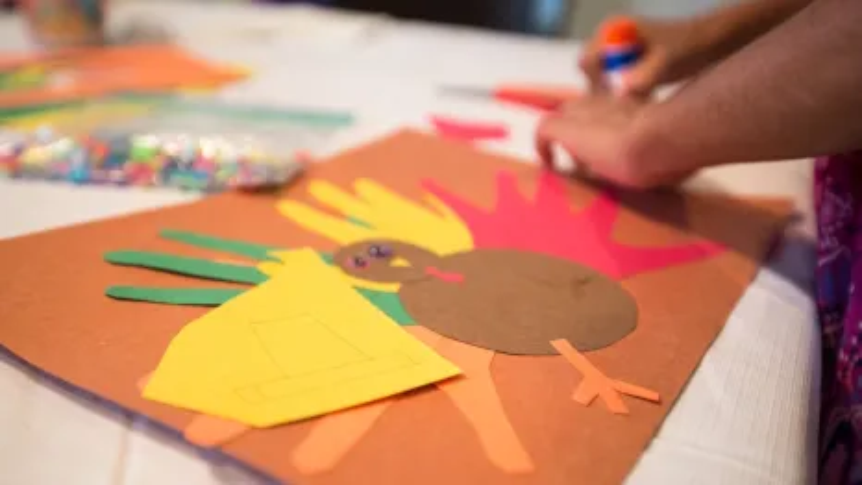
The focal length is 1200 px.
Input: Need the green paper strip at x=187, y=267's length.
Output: The object referred to as the green paper strip at x=187, y=267 is roughly 6.9 cm long.
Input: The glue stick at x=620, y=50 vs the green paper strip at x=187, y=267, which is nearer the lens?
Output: Looking at the glue stick at x=620, y=50 and the green paper strip at x=187, y=267, the camera sits closer to the green paper strip.
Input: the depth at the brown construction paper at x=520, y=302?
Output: The depth of the brown construction paper at x=520, y=302 is 51.3 cm.
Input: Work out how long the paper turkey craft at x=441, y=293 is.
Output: The longest visible dimension of the paper turkey craft at x=441, y=293 is 27.4 cm.
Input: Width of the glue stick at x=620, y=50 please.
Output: A gripper closing on the glue stick at x=620, y=50 needs an opening of about 2.5 cm.
